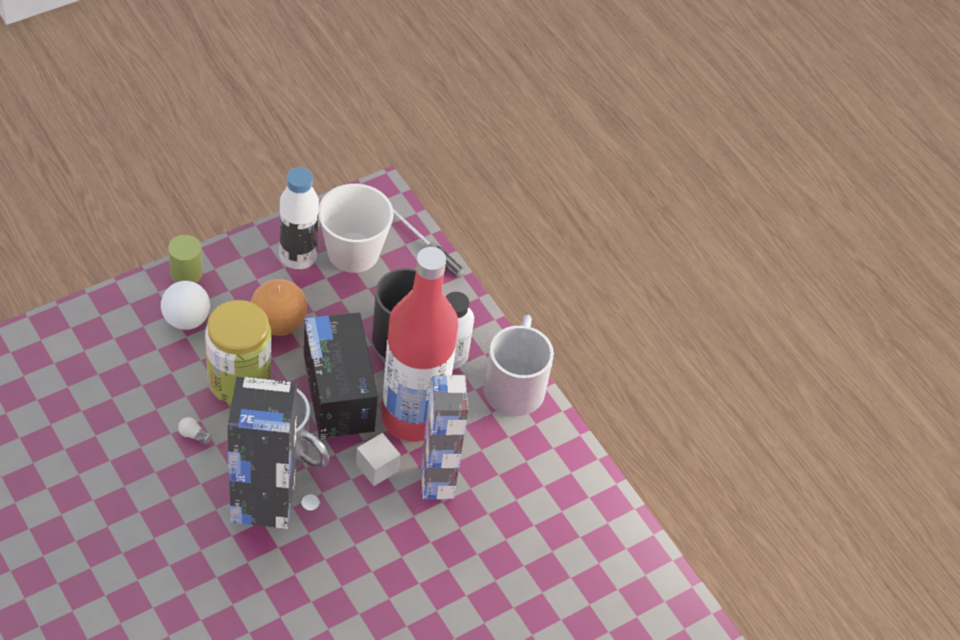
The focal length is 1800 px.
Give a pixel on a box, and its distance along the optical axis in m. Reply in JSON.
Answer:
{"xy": [340, 375], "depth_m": 2.055}

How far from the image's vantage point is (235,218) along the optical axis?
3044mm

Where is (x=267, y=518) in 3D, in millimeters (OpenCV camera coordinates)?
(-237, 221, 2002)

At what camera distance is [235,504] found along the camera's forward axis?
6.503 feet

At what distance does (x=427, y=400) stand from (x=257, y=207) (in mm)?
1113

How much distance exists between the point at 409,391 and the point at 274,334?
221 mm

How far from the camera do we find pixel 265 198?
3076mm

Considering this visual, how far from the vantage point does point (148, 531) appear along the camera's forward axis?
2001mm

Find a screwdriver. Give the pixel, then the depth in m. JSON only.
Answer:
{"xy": [450, 263], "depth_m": 2.245}

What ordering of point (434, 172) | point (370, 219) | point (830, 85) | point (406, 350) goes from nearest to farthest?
point (406, 350)
point (370, 219)
point (434, 172)
point (830, 85)

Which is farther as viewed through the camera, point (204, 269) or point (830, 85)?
point (830, 85)

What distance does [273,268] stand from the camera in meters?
2.232

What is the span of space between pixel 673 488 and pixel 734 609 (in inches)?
8.69

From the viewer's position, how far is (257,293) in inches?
84.32

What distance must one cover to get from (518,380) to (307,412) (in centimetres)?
24.8

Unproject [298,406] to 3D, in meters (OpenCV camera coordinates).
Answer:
(-0.207, 0.099, 2.053)

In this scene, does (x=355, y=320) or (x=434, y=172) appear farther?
(x=434, y=172)

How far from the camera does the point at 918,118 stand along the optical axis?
333.4 cm

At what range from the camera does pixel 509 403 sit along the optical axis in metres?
2.117
